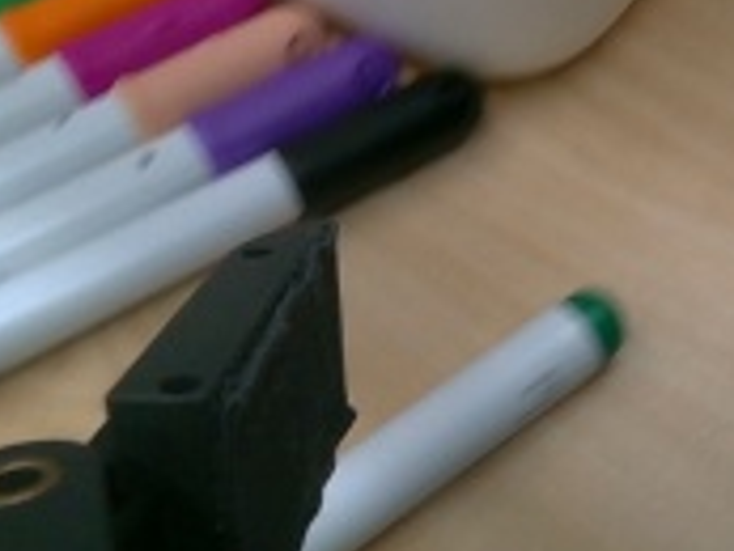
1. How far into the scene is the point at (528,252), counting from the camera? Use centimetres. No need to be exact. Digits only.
19
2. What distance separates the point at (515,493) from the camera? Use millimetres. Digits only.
169
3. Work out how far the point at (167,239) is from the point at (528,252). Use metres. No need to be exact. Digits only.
0.07
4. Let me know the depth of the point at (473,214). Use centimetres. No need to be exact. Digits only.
20
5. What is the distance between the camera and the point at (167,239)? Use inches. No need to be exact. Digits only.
7
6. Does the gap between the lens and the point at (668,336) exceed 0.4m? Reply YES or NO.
NO
